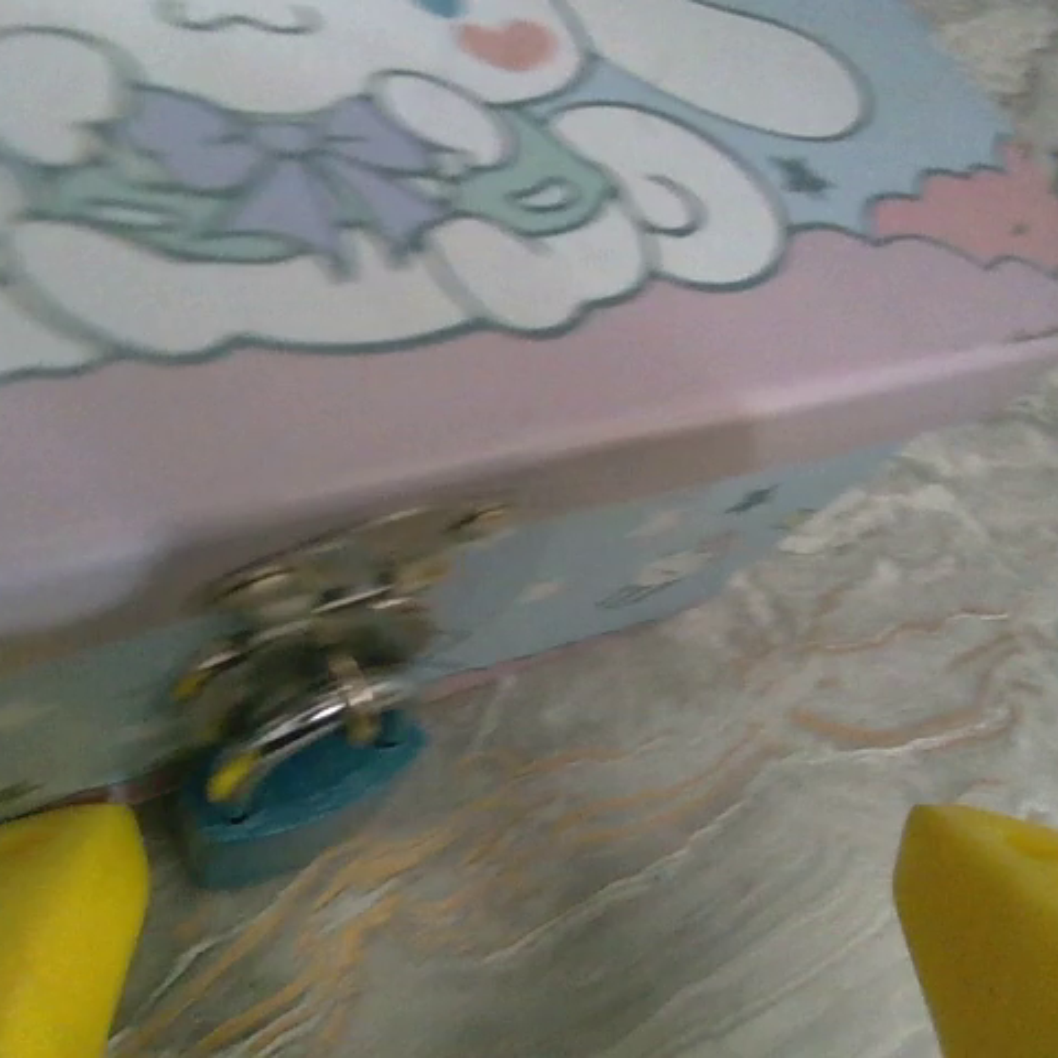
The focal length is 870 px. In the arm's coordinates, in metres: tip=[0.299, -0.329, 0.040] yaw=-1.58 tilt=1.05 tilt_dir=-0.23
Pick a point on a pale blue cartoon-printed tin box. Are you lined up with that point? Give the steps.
Pale blue cartoon-printed tin box: at (836, 276)
Going straight down, the gripper lands at: (456, 890)
Error right in the image: about 0.009 m
Error up in the image: about 0.037 m
Image right, in the arm's axes = (cos(yaw), sin(yaw)) = (cos(-1.58), sin(-1.58)) = (-0.009, -1.000)
Image up, in the arm's axes = (-sin(yaw), cos(yaw)) = (1.000, -0.009)
Move = error right * image right + error up * image up = 0.009 * (-0.009, -1.000) + 0.037 * (1.000, -0.009) = (0.037, -0.009) m
New position = tip + move = (0.299, -0.329) + (0.037, -0.009) = (0.336, -0.338) m
Distance to move = sqrt(0.037^2 + (-0.009)^2) = 0.038 m
Lined up (within 0.02 m)? 0.038 >= 0.02, so no
